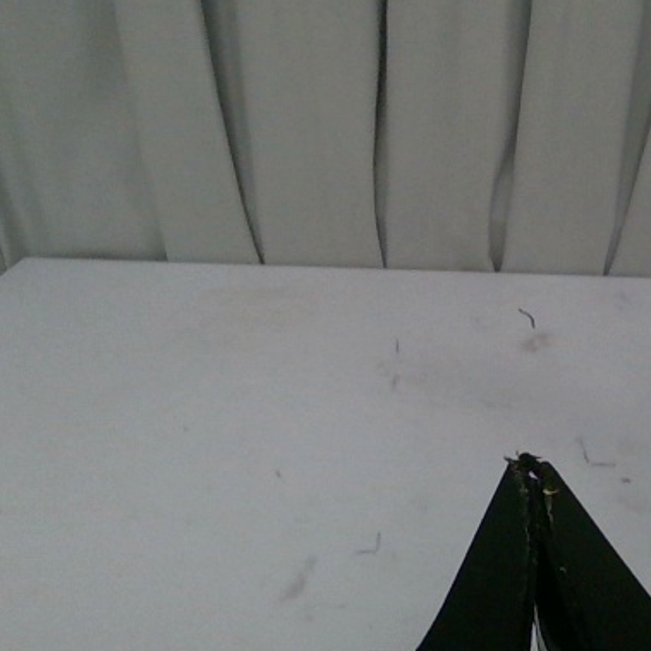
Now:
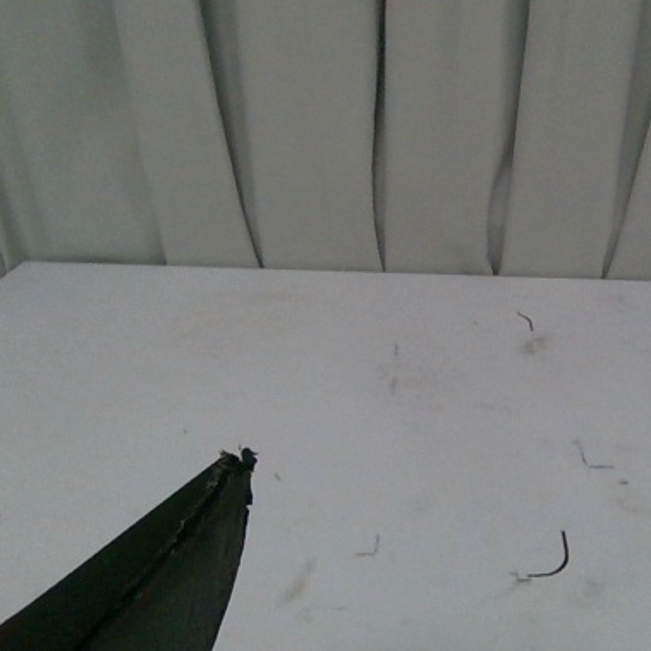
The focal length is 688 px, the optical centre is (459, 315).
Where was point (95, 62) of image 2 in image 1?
[95, 58]
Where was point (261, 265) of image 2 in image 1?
[262, 261]
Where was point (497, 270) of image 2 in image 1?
[498, 267]
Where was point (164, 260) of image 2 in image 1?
[164, 256]
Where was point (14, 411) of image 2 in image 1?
[15, 408]
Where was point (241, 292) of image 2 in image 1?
[242, 289]
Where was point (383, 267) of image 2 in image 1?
[385, 263]
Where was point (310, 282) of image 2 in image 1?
[311, 279]
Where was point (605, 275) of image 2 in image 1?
[607, 272]
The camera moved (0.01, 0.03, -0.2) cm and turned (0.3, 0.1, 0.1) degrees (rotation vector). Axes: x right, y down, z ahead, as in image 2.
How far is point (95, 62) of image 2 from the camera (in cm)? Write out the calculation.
In image 1: (95, 58)
Lens distortion: small
Without the rotation = (95, 58) rotated by (-0.3, -0.1, -0.1) degrees = (94, 62)
Shift in x = 94 - 95 = -1 px, too small to triangulate
Depth ≈ 57.0 cm
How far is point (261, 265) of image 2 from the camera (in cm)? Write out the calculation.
In image 1: (262, 261)
Lens distortion: small
Without the rotation = (262, 261) rotated by (-0.3, -0.1, -0.1) degrees = (261, 265)
Shift in x = 261 - 261 = 0 px, too small to triangulate
Depth ≈ 69.6 cm
